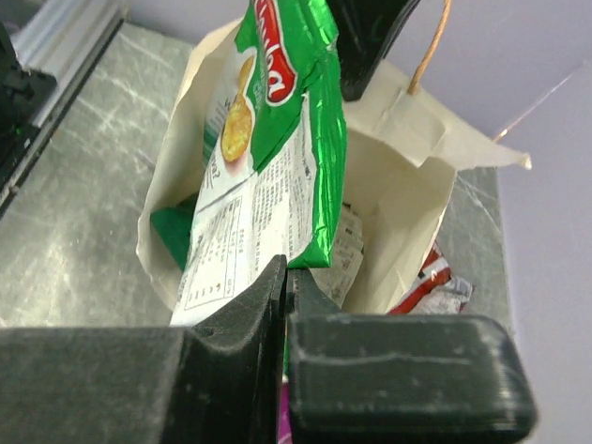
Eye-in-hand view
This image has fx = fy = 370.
So how far is the spot at pixel (442, 63) from the spot at pixel (343, 53), in centimeters?
About 44.5 cm
Taking 40 cm as the threshold, is the spot at pixel (285, 103) beyond it from the camera?
No
Looking at this photo, what's the depth of the spot at pixel (371, 288), in centimeters?
About 34.5 cm
The spot at pixel (442, 63) vs the spot at pixel (103, 118): is the first one farther from the camera?
Yes
is the spot at pixel (343, 53) further away than 20 cm from cam
Yes
